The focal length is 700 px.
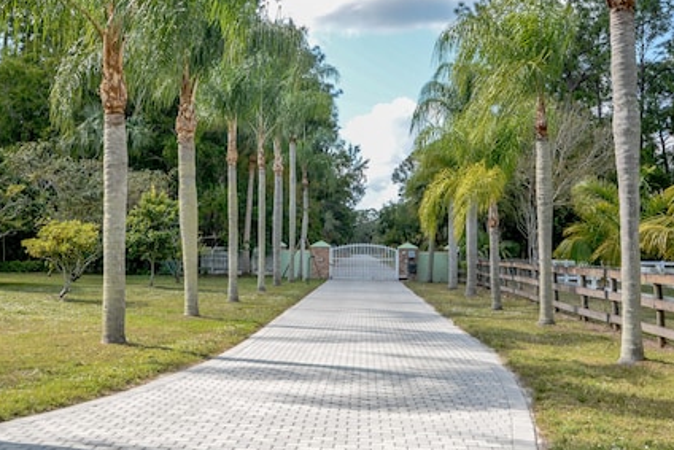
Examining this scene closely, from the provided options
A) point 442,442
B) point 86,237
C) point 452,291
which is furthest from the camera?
point 452,291

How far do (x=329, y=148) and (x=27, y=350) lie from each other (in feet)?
117

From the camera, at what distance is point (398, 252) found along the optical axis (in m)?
35.0

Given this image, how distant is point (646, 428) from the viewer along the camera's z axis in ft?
19.6

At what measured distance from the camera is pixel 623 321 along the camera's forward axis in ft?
31.2

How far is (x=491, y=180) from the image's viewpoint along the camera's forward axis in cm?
1709

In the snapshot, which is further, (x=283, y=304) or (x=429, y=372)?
(x=283, y=304)

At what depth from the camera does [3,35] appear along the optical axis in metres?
9.49

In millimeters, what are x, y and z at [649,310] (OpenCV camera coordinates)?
(7446, 2033, 17582)

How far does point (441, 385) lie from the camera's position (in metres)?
7.99

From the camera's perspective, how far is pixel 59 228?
54.9 ft

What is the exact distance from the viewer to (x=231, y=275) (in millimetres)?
18180

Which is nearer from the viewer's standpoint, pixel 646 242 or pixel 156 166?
pixel 646 242

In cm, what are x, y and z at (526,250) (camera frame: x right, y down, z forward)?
(1035, 135, 3945)

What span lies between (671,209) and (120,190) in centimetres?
1024

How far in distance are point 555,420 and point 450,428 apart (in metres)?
0.92

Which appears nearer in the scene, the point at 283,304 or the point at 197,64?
the point at 197,64

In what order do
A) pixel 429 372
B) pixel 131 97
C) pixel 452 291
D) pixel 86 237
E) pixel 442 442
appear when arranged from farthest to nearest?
pixel 452 291 > pixel 86 237 > pixel 131 97 > pixel 429 372 > pixel 442 442

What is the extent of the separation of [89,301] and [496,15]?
1179 cm

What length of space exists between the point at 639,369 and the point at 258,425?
5.18m

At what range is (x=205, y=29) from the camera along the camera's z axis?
11.9m

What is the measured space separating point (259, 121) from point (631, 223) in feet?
48.5

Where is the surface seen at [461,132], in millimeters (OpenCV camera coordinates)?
(3187, -2387, 18199)
